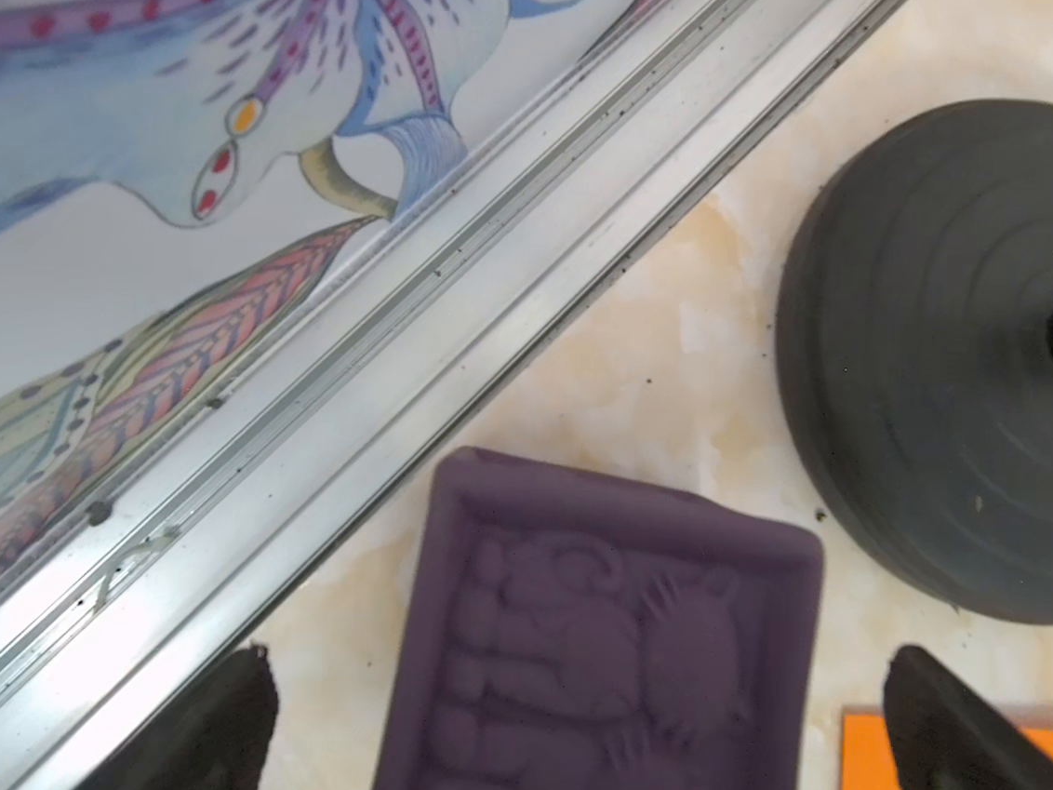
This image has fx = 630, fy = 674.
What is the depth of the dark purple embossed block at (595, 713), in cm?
8.1
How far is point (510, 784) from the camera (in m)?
0.075
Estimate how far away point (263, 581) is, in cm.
17.1
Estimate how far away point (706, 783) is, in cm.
8.0
